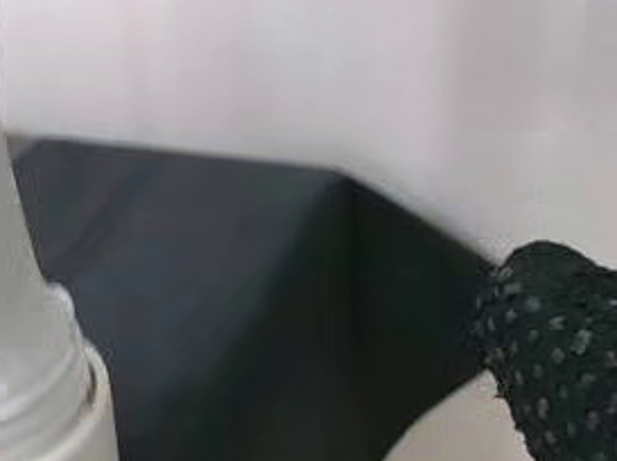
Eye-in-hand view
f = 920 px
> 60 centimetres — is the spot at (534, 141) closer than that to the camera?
yes
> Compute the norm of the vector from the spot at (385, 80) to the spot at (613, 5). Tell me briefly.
The straight-line distance between the spot at (385, 80) and the spot at (613, 5) is 8.6 centimetres.
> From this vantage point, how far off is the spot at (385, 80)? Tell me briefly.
In camera coordinates, the spot at (385, 80) has a depth of 37.7 centimetres.
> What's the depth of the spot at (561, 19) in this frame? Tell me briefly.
Seen from the camera, the spot at (561, 19) lies at a depth of 34.1 centimetres.
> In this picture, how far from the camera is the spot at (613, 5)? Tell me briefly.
The spot at (613, 5) has a depth from the camera of 33.2 centimetres.
